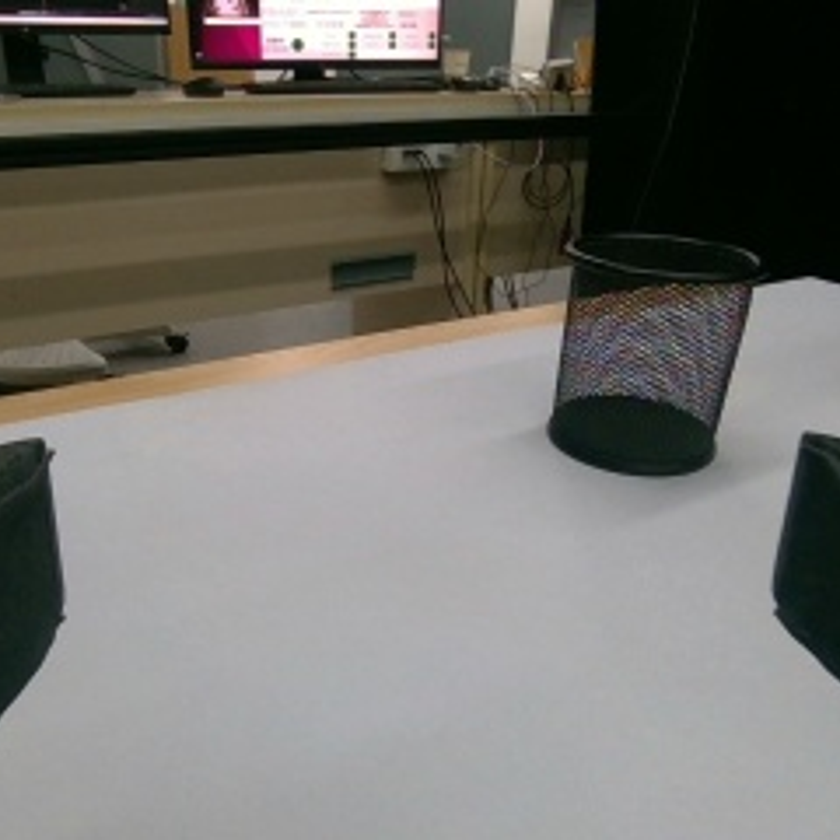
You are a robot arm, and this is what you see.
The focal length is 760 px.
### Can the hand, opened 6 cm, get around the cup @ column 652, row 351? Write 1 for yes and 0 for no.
0

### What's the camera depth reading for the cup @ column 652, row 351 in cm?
33.6

